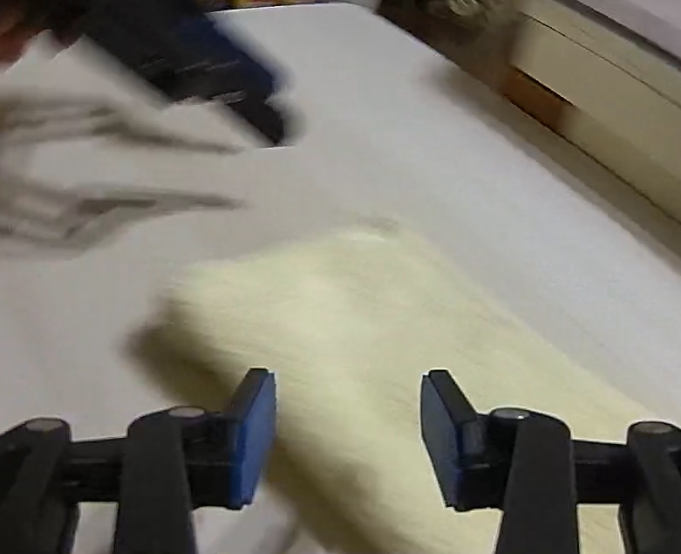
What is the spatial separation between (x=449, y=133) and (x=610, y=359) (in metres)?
0.187

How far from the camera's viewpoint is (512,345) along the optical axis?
0.825 ft

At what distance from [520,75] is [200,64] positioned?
296 mm

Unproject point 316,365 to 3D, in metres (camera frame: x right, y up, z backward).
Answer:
(-0.008, -0.029, -0.212)

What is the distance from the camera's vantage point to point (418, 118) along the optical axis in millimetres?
404

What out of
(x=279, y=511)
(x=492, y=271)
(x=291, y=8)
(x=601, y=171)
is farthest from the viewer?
(x=291, y=8)

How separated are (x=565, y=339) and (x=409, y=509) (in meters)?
0.127

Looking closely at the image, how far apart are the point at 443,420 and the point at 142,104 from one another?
0.304m

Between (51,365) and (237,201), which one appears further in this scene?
(237,201)

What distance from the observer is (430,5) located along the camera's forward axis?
7.942ft

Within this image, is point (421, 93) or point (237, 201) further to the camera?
point (421, 93)

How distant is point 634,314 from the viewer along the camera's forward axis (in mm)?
296

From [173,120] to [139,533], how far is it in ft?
1.038

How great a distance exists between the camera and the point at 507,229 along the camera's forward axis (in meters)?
0.332

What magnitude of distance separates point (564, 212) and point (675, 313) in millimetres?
88

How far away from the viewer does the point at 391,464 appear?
0.196 meters

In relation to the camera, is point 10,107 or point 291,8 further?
point 291,8

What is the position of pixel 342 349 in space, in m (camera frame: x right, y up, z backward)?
(0.001, -0.024, -0.218)

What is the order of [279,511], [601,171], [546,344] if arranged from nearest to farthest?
[279,511] → [546,344] → [601,171]

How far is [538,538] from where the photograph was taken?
0.064m

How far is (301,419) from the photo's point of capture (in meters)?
0.204

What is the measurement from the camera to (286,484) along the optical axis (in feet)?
0.663

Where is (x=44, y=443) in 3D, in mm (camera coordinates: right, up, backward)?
(-42, -24, -83)
